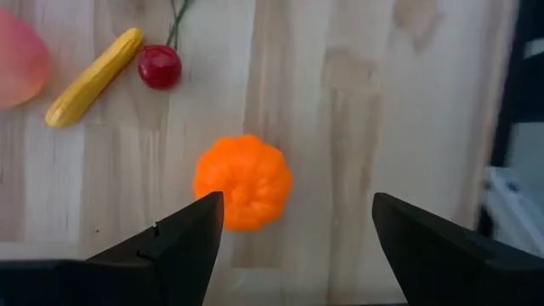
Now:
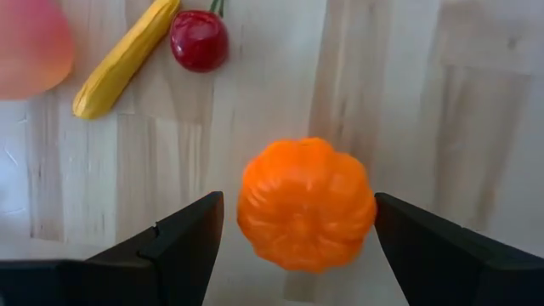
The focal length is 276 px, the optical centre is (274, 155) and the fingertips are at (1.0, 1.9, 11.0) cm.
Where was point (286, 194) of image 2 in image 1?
[231, 172]
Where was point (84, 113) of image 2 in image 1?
[58, 123]
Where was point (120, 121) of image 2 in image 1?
[87, 130]
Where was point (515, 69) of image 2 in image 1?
[373, 91]
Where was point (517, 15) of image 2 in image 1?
[370, 57]
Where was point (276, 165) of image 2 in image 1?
[222, 155]
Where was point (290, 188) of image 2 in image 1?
[233, 168]
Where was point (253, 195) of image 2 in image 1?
[208, 176]
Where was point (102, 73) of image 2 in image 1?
[77, 89]
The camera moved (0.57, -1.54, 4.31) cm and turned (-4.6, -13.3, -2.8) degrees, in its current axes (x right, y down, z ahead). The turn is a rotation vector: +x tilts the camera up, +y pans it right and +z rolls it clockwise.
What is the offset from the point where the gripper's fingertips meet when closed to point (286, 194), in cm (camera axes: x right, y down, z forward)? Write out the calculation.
Match in image 1: (231, 172)
Lens distortion: small
Corrected for the turn = (231, 172) rotated by (4.6, 13.3, 2.8) degrees = (295, 149)
Shift in y = 149 - 194 = -45 px
Pixels from centre = 149 - 155 = -6 px
Depth = (focal length · move down - pixels from centre · move ahead) / shift = (276 · (-1.54) - (-6) · 4.31) / (-45) = (-425.04 - (-25.86)) / (-45) = -399.18 / (-45) = 8.9 cm
Right of the camera = (x - centre x) · depth / focal length = (286 - 274) · 8.9 / 276 = 0.4 cm
Down from the camera = (y - centre y) · depth / focal length = (194 - 155) · 8.9 / 276 = 1.3 cm
Offset = (right, down, depth) - fingertips = (0.4, 1.3, 8.9) - (1.0, 1.9, 11.0) = (-0.6, -0.6, -2.1) cm
Between the fingers? maybe
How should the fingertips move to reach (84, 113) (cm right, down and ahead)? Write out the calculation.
Match in image 1: (58, 123)
Lens distortion: small
Corrected for the turn = (58, 123) rotated by (4.6, 13.3, 2.8) degrees = (147, 98)
Shift in x = 147 - 84 = 63 px
Pixels from centre = 147 - 274 = -127 px
Depth = (focal length · move right - pixels from centre · move ahead) / shift = (276 · 0.57 - (-127) · 4.31) / 63 = (157.32 - (-547.37)) / 63 = 704.69 / 63 = 11.2 cm
Right of the camera = (x - centre x) · depth / focal length = (84 - 274) · 11.2 / 276 = -7.7 cm
Down from the camera = (y - centre y) · depth / focal length = (113 - 155) · 11.2 / 276 = -1.7 cm
Offset = (right, down, depth) - fingertips = (-7.7, -1.7, 11.2) - (1.0, 1.9, 11.0) = (-8.7, -3.6, 0.2) cm
Between the fingers? no
